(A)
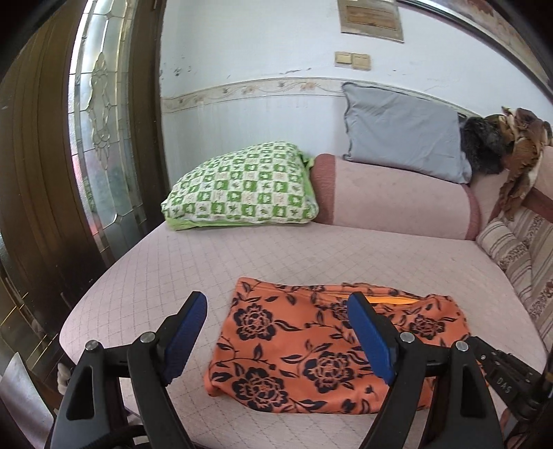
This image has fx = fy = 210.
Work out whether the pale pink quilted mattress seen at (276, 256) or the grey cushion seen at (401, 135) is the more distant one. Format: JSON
{"answer": "grey cushion"}

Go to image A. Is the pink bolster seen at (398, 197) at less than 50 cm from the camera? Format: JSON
{"answer": false}

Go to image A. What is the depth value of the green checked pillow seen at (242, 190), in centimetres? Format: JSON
{"answer_cm": 64.1}

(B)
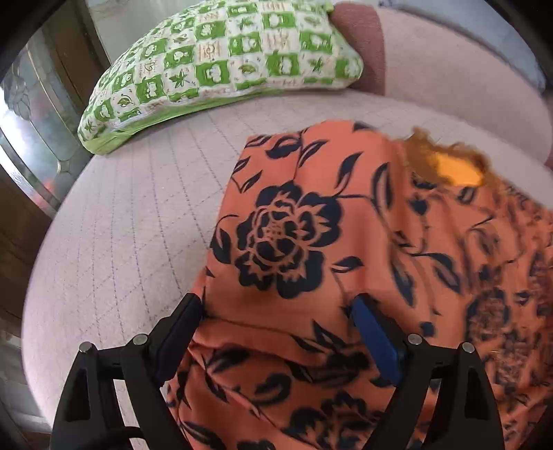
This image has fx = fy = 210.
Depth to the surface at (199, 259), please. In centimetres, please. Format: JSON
{"answer_cm": 15.4}

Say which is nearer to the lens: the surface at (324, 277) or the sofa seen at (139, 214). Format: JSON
{"answer": "surface at (324, 277)"}

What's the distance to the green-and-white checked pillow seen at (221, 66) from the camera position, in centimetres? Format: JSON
{"answer_cm": 20.6}

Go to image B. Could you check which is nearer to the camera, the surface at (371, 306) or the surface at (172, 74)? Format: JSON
{"answer": "surface at (371, 306)"}

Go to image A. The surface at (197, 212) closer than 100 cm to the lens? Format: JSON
{"answer": true}

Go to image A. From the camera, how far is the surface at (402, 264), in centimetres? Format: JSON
{"answer_cm": 52.2}

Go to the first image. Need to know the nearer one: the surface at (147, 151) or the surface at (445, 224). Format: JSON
{"answer": "surface at (445, 224)"}

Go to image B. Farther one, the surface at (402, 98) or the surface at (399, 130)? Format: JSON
{"answer": "surface at (402, 98)"}

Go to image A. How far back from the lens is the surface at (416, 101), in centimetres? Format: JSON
{"answer_cm": 62.8}

